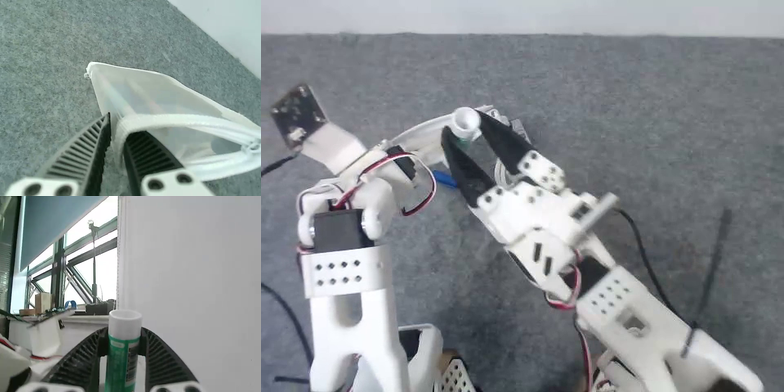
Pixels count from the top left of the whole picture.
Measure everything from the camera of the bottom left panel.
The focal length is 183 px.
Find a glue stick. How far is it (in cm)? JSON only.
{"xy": [122, 359], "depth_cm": 11.4}
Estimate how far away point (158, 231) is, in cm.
62.5
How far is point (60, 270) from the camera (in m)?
1.515
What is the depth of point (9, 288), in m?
2.070
